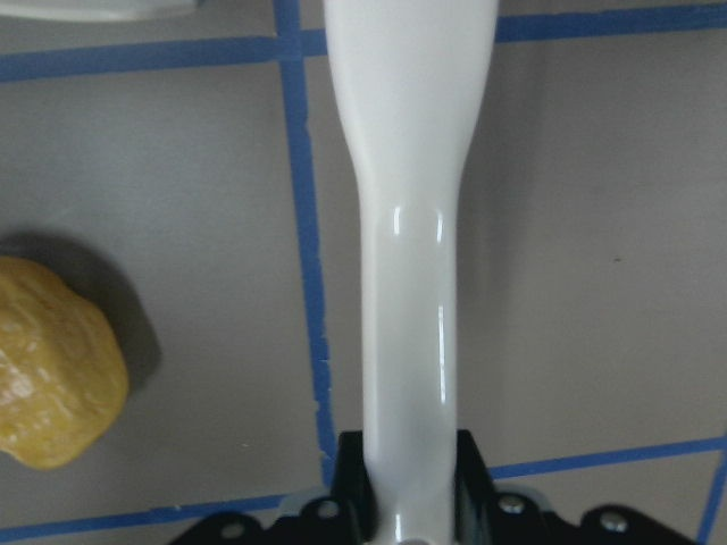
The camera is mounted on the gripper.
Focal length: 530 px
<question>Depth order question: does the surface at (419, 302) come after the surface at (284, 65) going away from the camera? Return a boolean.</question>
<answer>false</answer>
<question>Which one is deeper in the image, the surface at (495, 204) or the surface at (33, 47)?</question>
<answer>the surface at (495, 204)</answer>
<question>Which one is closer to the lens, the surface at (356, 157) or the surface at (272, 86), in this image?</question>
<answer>the surface at (356, 157)</answer>
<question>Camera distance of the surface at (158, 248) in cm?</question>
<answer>approximately 23.6 centimeters</answer>
